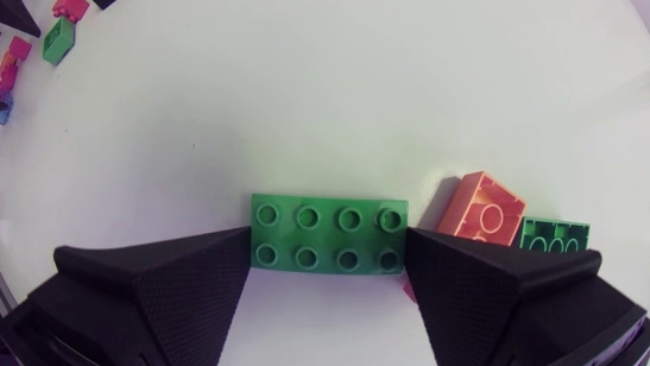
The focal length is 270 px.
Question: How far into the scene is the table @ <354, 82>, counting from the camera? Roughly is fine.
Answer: approx. 13 cm

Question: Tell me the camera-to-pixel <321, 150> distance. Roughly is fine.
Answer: approx. 13 cm

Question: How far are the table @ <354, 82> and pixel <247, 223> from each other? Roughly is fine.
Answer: approx. 9 cm

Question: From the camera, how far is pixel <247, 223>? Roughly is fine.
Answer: approx. 13 cm

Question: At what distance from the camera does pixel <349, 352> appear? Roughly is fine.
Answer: approx. 12 cm

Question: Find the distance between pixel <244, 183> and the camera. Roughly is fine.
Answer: approx. 13 cm

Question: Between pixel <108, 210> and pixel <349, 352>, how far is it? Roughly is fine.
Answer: approx. 16 cm

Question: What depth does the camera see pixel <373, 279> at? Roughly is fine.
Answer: approx. 12 cm

